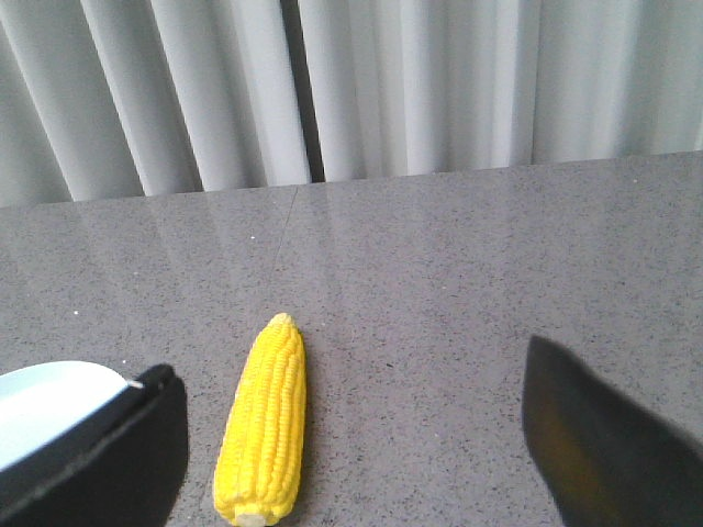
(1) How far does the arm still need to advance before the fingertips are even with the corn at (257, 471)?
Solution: ~0.153 m
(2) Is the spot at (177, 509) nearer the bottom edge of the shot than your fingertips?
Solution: yes
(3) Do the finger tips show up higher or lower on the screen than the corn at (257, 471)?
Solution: higher
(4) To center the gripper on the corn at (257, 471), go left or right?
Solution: left
